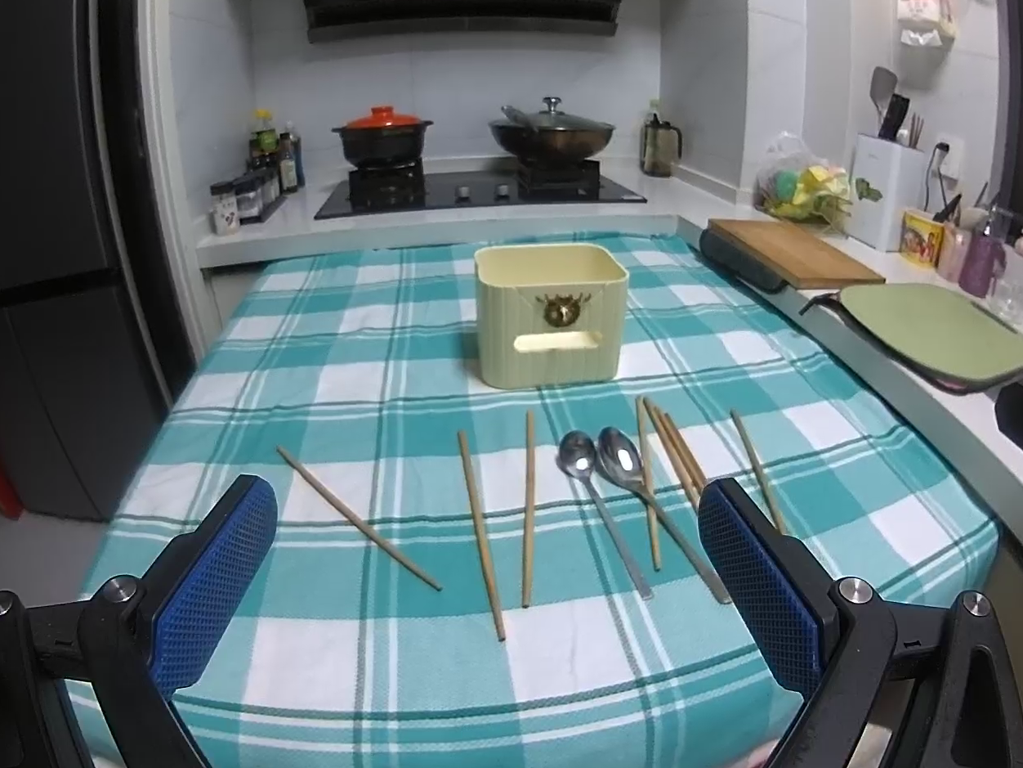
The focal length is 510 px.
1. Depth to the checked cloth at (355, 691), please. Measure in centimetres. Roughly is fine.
25 cm
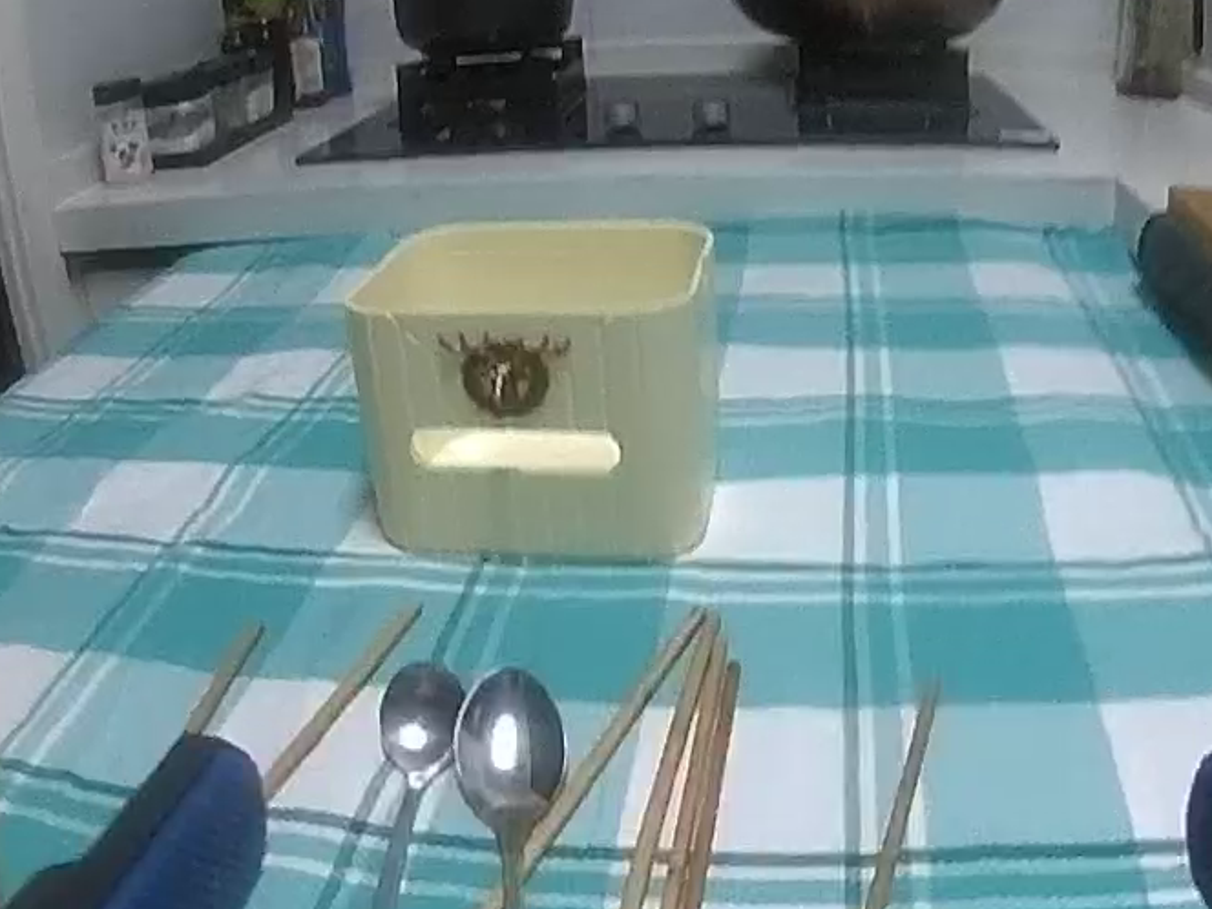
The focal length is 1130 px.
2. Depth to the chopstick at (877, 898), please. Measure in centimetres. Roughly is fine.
33 cm
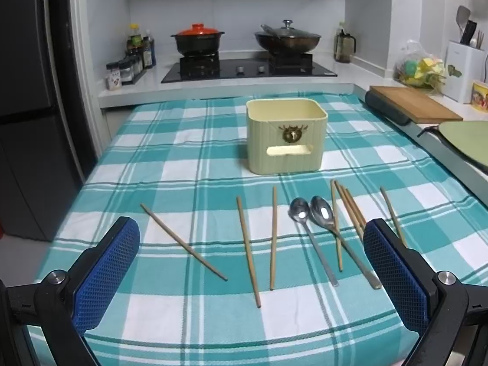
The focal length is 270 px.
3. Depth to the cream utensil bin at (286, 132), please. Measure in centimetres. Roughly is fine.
52 cm
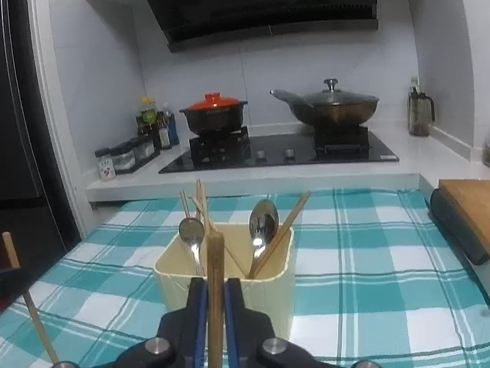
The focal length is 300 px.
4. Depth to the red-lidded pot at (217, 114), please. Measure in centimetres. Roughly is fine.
100 cm
